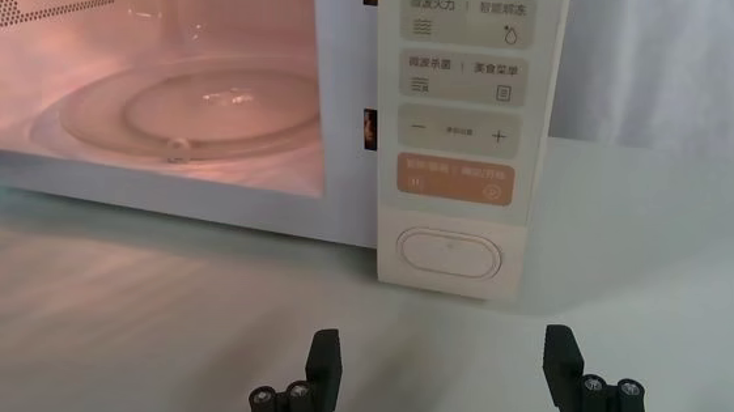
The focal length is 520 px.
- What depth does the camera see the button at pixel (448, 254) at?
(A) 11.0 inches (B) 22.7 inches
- (A) 11.0 inches
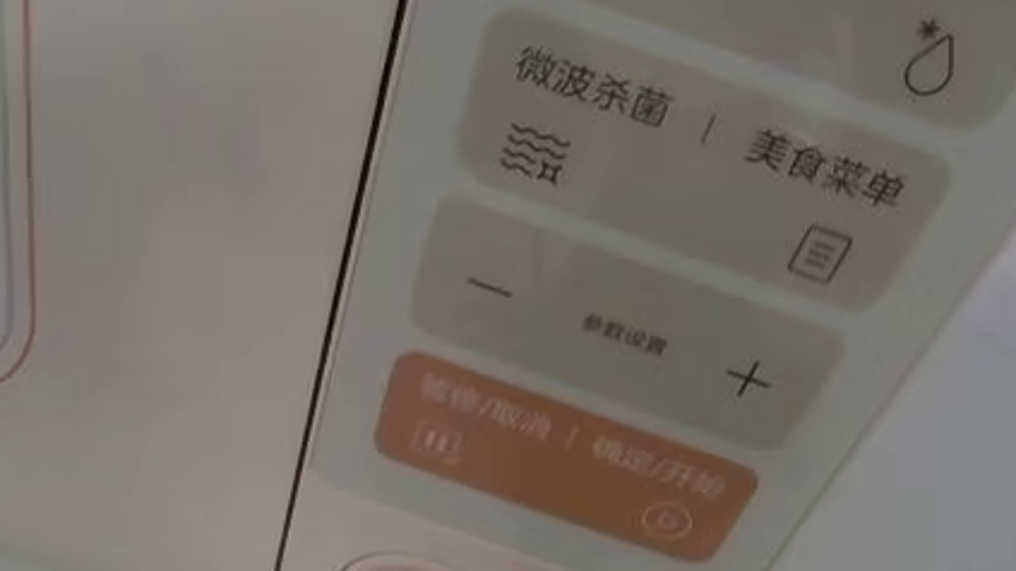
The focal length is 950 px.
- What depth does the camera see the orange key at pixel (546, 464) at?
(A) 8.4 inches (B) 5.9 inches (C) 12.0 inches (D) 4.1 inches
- (B) 5.9 inches
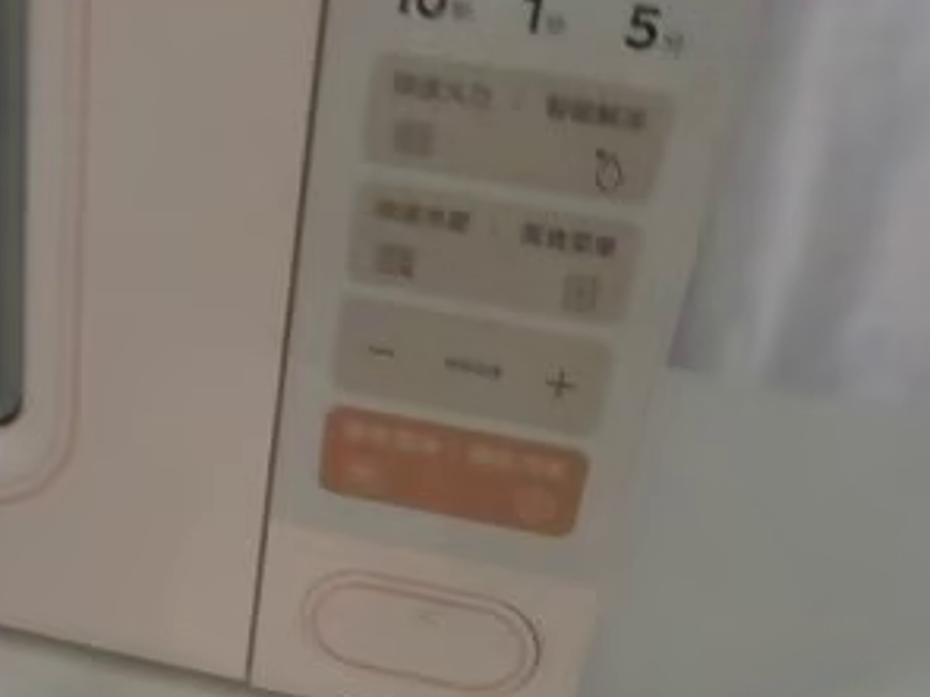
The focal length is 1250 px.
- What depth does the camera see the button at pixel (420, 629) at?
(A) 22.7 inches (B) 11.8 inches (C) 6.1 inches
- (B) 11.8 inches
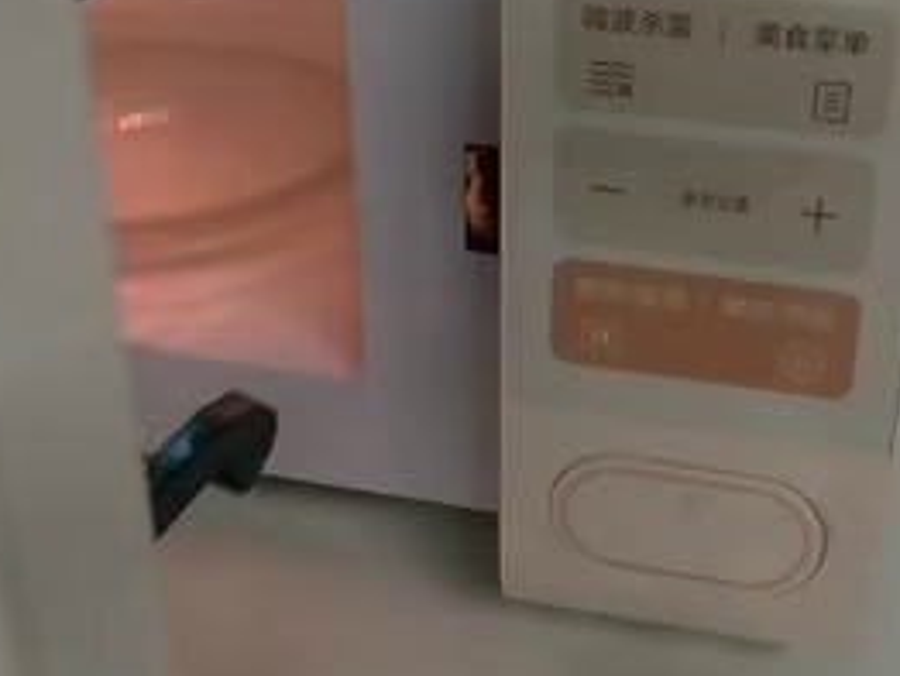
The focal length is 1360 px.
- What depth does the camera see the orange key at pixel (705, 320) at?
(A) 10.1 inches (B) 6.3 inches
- (A) 10.1 inches
